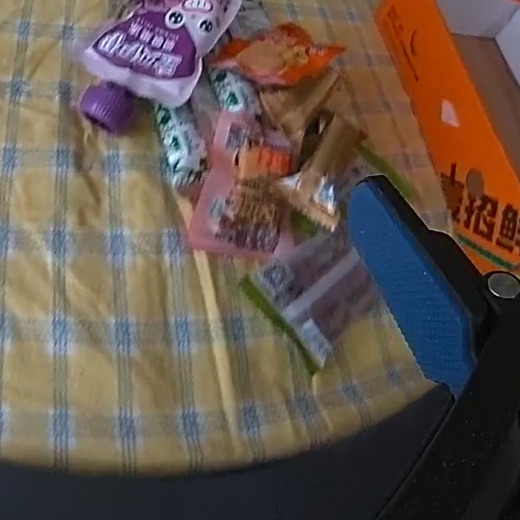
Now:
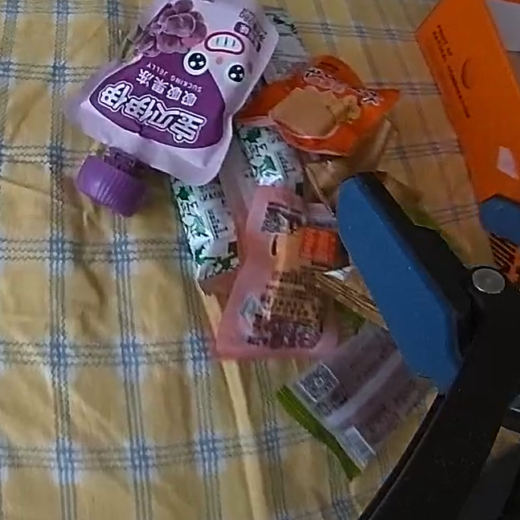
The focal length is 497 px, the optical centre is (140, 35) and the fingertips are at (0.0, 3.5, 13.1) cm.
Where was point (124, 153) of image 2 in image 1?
[117, 85]
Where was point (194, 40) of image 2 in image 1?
[173, 2]
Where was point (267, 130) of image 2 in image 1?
[231, 71]
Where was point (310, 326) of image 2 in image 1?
[269, 229]
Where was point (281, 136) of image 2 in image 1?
[242, 75]
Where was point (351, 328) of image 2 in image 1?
[306, 233]
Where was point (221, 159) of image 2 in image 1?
[192, 87]
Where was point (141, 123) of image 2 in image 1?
[131, 62]
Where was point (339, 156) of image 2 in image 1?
[286, 86]
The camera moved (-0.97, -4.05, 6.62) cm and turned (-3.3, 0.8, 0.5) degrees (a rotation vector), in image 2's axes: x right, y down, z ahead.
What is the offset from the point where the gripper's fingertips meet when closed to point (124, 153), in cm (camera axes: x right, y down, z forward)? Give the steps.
Match in image 1: (117, 85)
Lens distortion: small
Without the rotation = (117, 85) rotated by (3.3, -0.8, -0.5) degrees = (110, 56)
Shift in y = 56 - 153 = -97 px
Pixels from centre = 56 - 35 = 21 px
Depth = (focal length · move down - pixels from centre · move ahead) / shift = (497 · (-4.05) - 21 · 6.62) / (-97) = (-2012.85 - 139.02) / (-97) = -2151.87 / (-97) = 22.2 cm
Right of the camera = (x - centre x) · depth / focal length = (124 - 140) · 22.2 / 497 = -0.7 cm
Down from the camera = (y - centre y) · depth / focal length = (153 - 35) · 22.2 / 497 = 5.3 cm
Offset = (right, down, depth) - fingertips = (-0.7, 5.3, 22.2) - (0.0, 3.5, 13.1) = (-0.7, 1.8, 9.1) cm
Between the fingers? no
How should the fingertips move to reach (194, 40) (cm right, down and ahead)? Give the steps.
Match in image 1: (173, 2)
Lens distortion: small
Without the rotation = (173, 2) rotated by (3.3, -0.8, -0.5) degrees = (166, -27)
Shift in y = -27 - 40 = -67 px
Pixels from centre = -27 - 35 = -62 px
Depth = (focal length · move down - pixels from centre · move ahead) / shift = (497 · (-4.05) - (-62) · 6.62) / (-67) = (-2012.85 - (-410.44)) / (-67) = -1602.41 / (-67) = 23.9 cm
Right of the camera = (x - centre x) · depth / focal length = (194 - 140) · 23.9 / 497 = 2.6 cm
Down from the camera = (y - centre y) · depth / focal length = (40 - 35) · 23.9 / 497 = 0.2 cm
Offset = (right, down, depth) - fingertips = (2.6, 0.2, 23.9) - (0.0, 3.5, 13.1) = (2.6, -3.3, 10.8) cm
Between the fingers? no
